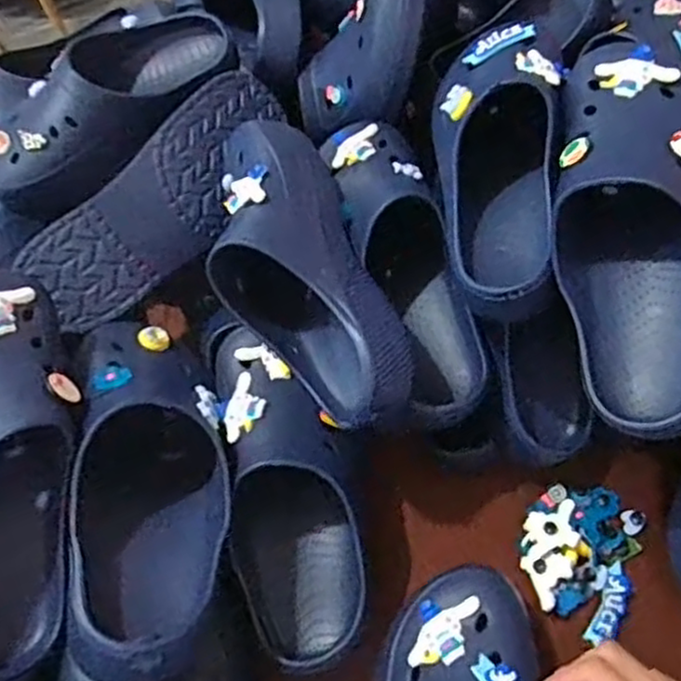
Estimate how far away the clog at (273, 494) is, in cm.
53.7
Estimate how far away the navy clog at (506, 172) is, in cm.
55.8
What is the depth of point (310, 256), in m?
0.52
